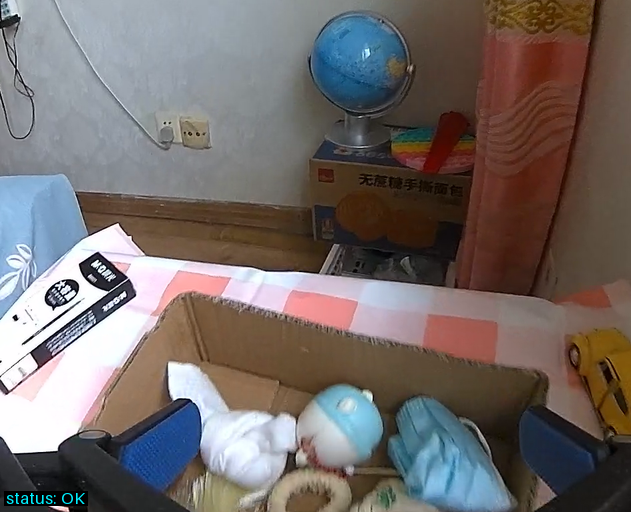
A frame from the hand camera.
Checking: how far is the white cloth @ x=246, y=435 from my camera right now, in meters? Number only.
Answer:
0.263
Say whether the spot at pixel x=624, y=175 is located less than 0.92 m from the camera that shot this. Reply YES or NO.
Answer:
YES
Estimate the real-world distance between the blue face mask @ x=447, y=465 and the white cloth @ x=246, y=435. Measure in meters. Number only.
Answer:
0.113
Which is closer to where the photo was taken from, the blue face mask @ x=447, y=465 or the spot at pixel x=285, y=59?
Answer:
blue face mask @ x=447, y=465
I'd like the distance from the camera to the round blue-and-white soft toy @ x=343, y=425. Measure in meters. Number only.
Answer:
0.256
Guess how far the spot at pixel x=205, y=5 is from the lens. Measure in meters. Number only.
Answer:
1.090
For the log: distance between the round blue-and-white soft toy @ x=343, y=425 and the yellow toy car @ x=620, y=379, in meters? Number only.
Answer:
0.183
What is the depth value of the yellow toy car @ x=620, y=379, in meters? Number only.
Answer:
0.270
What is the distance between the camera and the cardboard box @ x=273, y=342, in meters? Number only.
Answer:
0.306
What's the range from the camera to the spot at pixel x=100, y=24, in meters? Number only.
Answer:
1.174
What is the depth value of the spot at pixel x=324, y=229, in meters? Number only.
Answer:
1.099
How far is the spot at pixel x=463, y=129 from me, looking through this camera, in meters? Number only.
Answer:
1.051
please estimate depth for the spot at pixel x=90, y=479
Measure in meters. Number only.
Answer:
0.071
